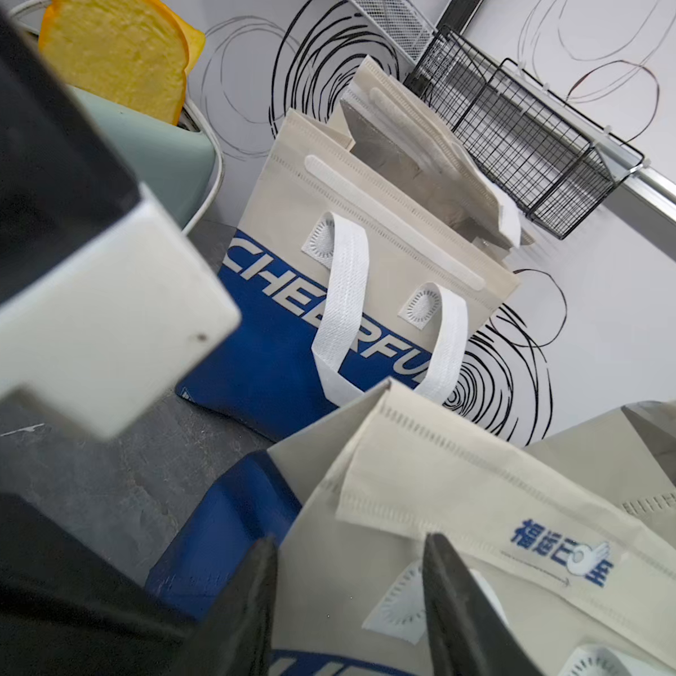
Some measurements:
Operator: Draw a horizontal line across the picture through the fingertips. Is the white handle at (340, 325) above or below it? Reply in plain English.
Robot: The white handle at (340, 325) appears above the fingertips in the picture.
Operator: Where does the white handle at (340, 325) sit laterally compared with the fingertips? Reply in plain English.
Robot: The left-right offset of the white handle at (340, 325) with respect to the end effector is 0.8 cm left.
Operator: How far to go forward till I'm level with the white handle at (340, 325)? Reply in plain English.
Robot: In the pointing direction, the distance still to close between the jaws and the white handle at (340, 325) is 14.3 cm.
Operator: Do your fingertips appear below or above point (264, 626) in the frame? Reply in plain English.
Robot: In the frame, the fingertips are above point (264, 626).
